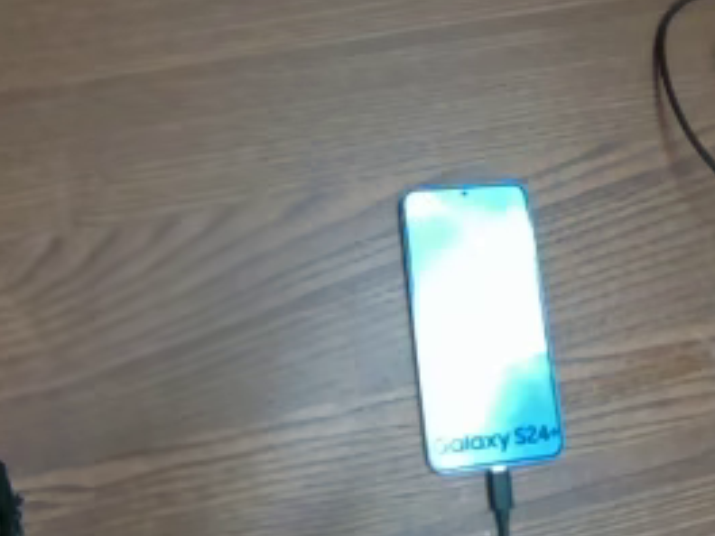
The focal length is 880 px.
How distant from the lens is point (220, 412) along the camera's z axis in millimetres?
481

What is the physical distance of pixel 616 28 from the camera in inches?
21.66

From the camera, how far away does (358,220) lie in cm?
51.0

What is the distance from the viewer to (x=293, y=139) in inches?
20.41

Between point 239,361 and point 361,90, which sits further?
point 361,90

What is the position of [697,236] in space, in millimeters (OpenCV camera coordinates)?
(209, -19, 523)

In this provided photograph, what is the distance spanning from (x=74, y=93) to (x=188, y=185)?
85 millimetres

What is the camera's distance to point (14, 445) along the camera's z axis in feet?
1.54

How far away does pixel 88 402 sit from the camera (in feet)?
1.57

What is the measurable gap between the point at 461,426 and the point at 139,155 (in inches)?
9.26

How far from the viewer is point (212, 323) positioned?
1.612 ft

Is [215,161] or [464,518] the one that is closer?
[464,518]

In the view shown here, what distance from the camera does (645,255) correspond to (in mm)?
518

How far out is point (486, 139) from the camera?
527 mm

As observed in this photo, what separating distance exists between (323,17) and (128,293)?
0.20 m

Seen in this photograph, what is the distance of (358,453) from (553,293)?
0.14 meters

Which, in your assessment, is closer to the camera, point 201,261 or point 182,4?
point 201,261

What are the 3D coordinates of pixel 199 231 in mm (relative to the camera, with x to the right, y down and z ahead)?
(-87, -21, 502)

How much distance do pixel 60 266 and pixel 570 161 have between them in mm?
298

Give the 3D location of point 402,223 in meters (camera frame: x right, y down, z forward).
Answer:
(0.027, -0.026, 0.509)

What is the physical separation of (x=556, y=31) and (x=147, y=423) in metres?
0.34
